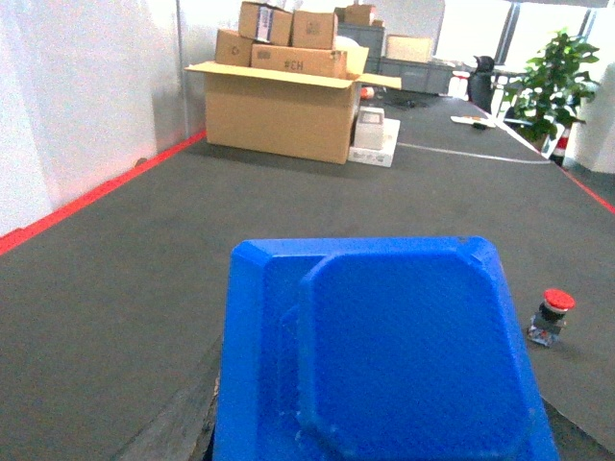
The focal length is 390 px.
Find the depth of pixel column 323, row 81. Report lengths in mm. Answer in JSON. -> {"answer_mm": 1053}
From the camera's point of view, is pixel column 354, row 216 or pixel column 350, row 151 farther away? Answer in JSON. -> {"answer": "pixel column 350, row 151"}
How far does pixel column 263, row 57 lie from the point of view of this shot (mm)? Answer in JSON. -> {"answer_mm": 1159}
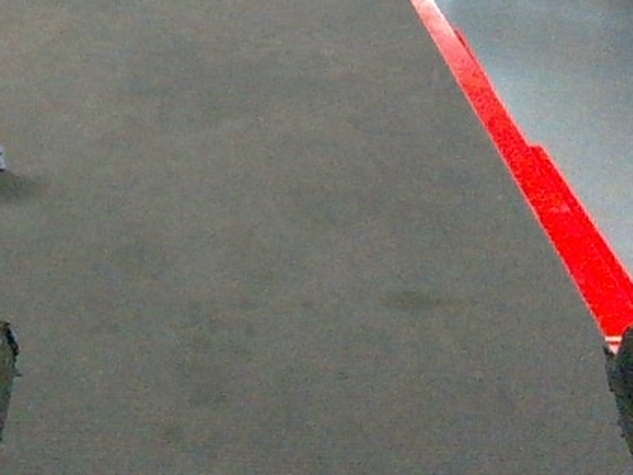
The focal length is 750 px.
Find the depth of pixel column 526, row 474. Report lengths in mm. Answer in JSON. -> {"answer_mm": 360}
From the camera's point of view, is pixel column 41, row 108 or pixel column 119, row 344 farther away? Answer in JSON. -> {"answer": "pixel column 41, row 108"}
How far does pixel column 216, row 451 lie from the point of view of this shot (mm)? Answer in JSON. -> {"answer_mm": 354}
